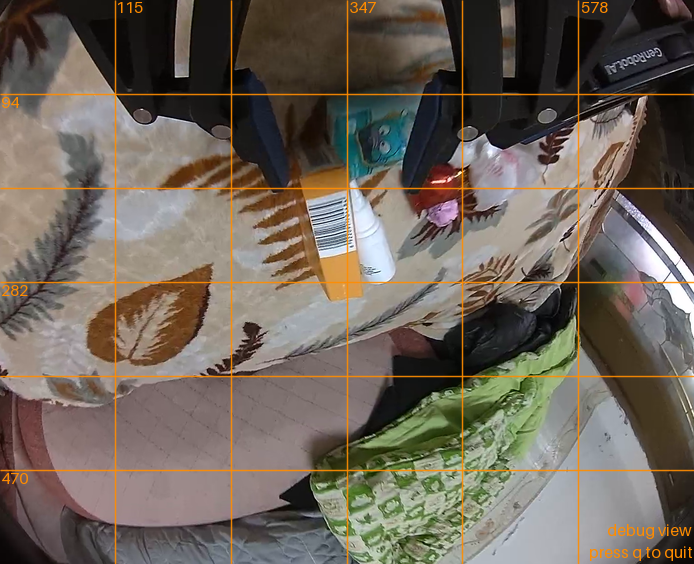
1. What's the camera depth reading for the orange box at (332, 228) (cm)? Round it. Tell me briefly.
Depth: 15 cm.
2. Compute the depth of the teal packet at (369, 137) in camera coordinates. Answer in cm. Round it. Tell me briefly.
I'd say 14 cm.
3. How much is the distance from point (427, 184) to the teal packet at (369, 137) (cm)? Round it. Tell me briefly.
Approximately 7 cm.
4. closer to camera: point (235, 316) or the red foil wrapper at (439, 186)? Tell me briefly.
That would be the red foil wrapper at (439, 186).
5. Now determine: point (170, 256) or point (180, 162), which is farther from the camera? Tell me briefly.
Point (170, 256) is farther.
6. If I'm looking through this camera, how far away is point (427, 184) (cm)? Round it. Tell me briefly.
Approximately 19 cm.
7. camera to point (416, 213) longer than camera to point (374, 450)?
no
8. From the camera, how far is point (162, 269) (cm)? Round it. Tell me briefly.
It's 17 cm away.
